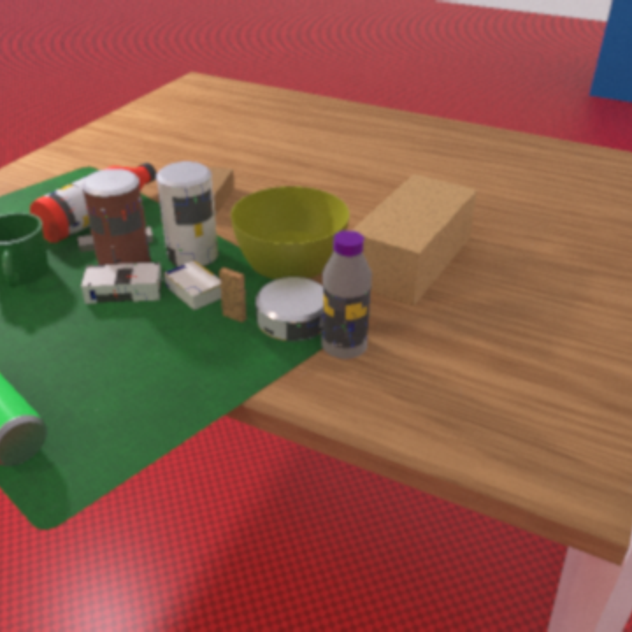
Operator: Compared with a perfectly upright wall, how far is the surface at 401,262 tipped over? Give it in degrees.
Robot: About 0 degrees.
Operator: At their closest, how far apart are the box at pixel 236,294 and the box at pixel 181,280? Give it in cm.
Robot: About 2.7 centimeters.
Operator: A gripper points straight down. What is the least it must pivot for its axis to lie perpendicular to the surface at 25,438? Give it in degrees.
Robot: About 90 degrees.
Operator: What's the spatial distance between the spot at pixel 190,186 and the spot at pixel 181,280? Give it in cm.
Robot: About 11.1 centimeters.
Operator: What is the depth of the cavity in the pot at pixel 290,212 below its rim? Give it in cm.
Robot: About 6.0 centimeters.
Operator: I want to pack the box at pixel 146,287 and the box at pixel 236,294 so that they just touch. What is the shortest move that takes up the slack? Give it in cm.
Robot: About 8.5 centimeters.
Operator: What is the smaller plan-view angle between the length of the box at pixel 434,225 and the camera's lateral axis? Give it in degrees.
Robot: About 59 degrees.
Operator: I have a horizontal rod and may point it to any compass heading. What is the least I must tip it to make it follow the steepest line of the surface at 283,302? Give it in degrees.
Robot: About 0 degrees.
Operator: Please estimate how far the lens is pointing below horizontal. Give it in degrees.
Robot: About 37 degrees.
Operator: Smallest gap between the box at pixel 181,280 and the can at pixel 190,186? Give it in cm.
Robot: About 0.9 centimeters.
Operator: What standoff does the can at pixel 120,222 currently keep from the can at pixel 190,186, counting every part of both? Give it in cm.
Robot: About 2.1 centimeters.
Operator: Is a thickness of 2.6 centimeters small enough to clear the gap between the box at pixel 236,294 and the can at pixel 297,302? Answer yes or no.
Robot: No.
